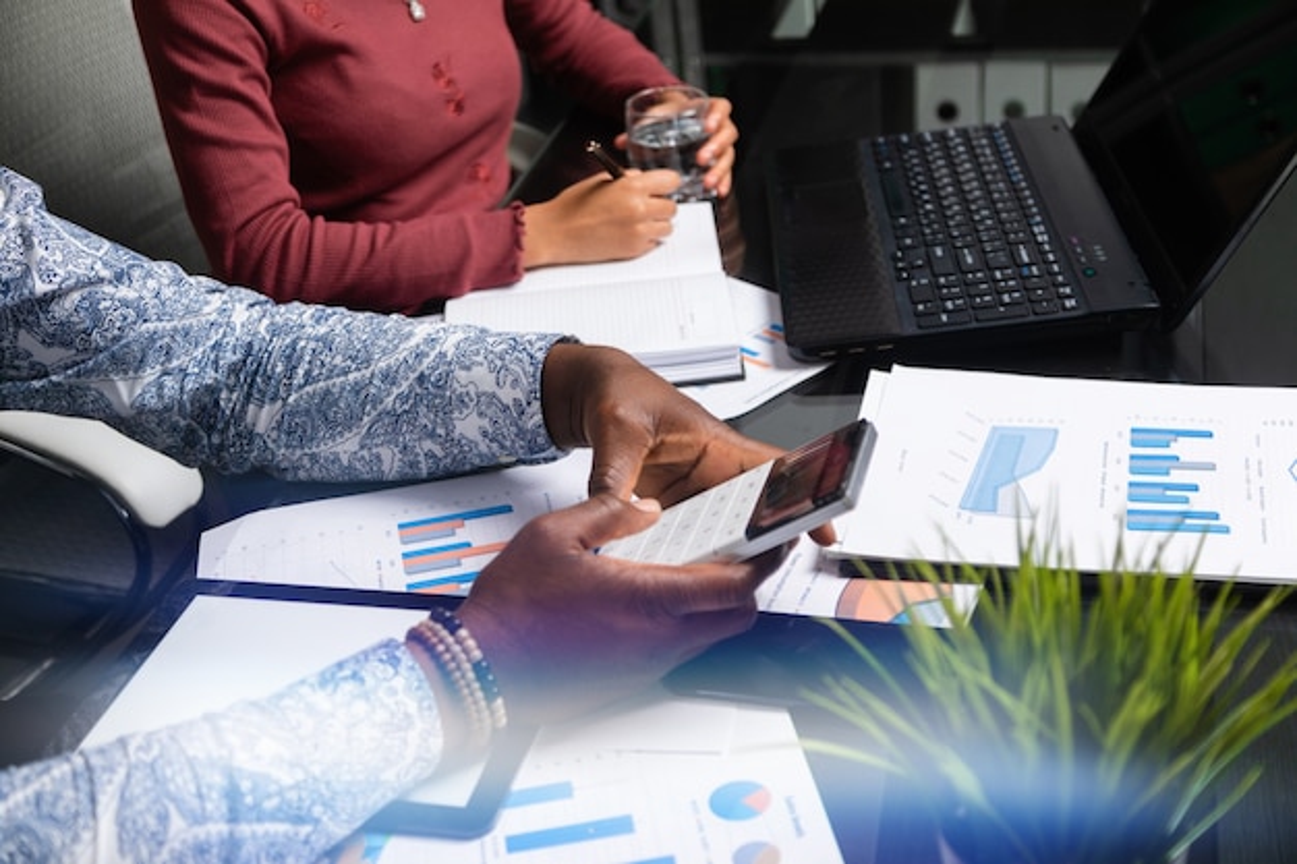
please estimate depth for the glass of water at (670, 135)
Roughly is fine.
158 cm

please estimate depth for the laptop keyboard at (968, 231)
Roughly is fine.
137 cm

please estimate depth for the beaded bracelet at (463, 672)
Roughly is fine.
103 cm

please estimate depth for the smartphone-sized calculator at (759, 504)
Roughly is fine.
106 cm

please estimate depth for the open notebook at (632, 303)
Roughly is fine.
137 cm

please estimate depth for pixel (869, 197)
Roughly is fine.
145 cm

